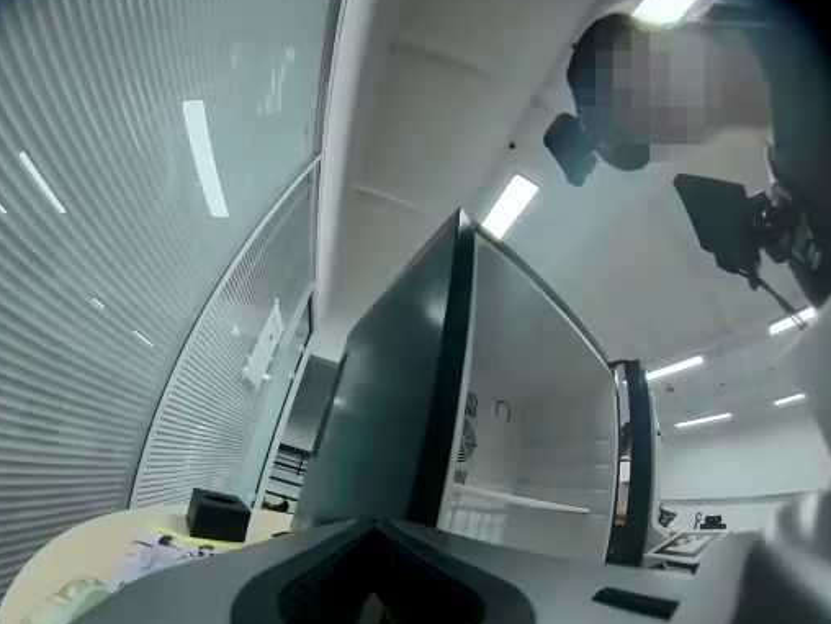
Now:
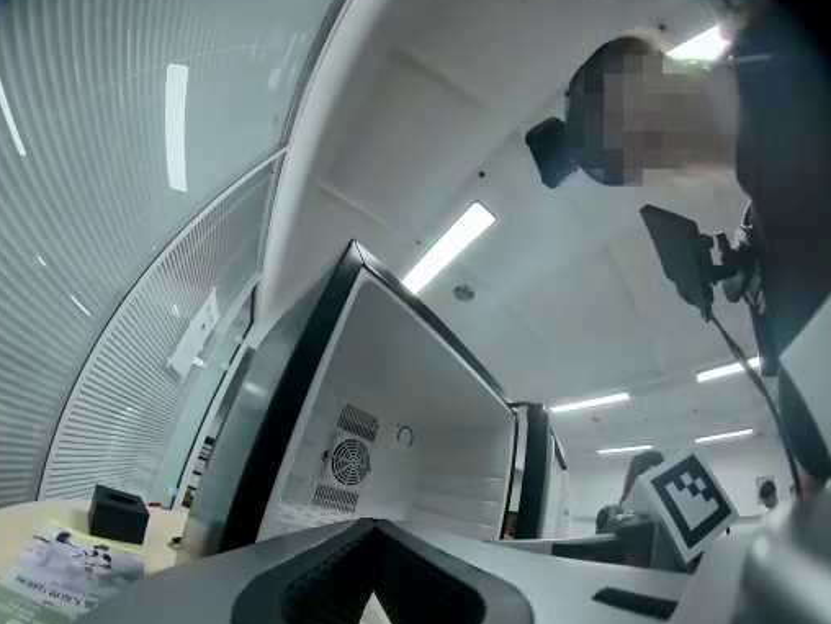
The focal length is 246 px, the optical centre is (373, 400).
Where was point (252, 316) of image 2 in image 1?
[311, 326]
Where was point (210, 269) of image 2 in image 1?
[267, 286]
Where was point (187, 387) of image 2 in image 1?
[260, 398]
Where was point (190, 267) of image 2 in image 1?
[249, 288]
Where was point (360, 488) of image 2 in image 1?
[469, 465]
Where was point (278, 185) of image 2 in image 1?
[319, 194]
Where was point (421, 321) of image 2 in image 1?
[532, 284]
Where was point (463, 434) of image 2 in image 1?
[564, 402]
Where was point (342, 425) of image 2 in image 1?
hidden
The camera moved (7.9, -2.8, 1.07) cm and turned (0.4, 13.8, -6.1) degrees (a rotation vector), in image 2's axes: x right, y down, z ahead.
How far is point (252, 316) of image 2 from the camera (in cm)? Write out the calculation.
In image 1: (311, 326)
Lens distortion: too large to triangulate
Depth by eye ≈ 261.3 cm
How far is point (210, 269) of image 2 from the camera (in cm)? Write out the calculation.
In image 1: (267, 286)
Lens distortion: too large to triangulate
Depth by eye ≈ 104.5 cm
